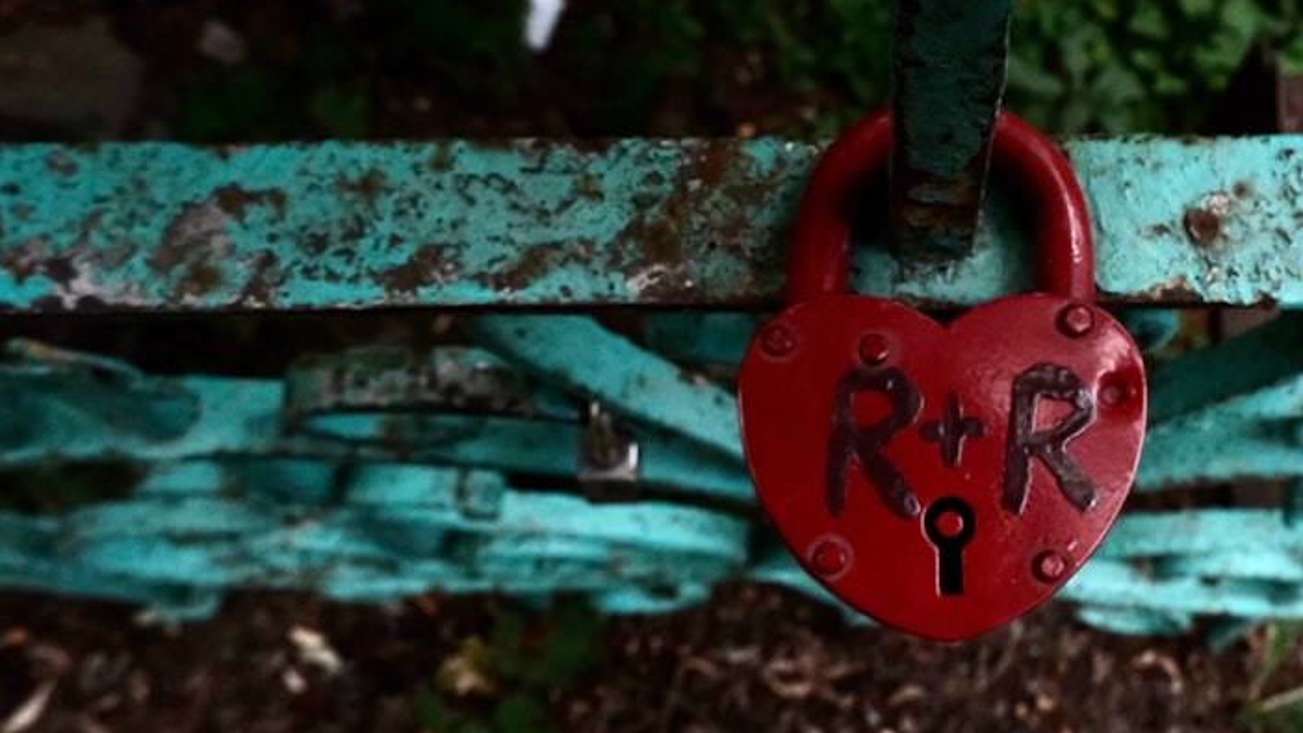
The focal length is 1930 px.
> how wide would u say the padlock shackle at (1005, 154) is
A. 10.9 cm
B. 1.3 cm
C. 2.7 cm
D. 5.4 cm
D.
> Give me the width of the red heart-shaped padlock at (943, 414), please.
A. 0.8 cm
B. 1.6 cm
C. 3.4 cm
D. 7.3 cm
D.
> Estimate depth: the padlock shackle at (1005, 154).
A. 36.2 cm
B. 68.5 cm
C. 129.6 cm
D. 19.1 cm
A.
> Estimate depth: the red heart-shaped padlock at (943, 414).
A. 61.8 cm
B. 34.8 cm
B.
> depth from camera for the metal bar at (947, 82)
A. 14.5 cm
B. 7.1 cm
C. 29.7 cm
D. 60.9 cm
C.
